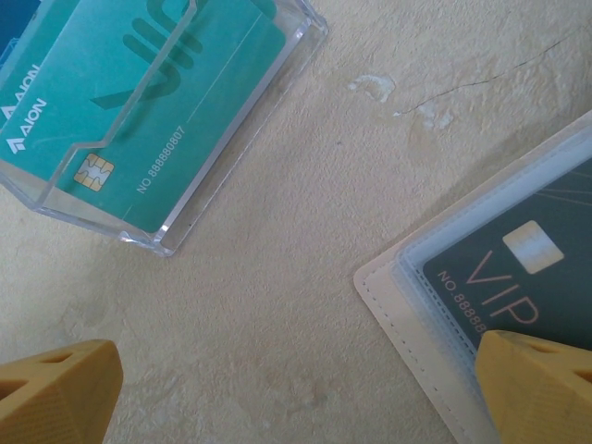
left or right: which way does the dark card marked VIP @ (504, 268) go to reach the teal plastic card @ (185, 102)?
=> left
Ignoring left and right, is the dark card marked VIP @ (504, 268) up or down from the teal plastic card @ (185, 102) in the picture?
=> down
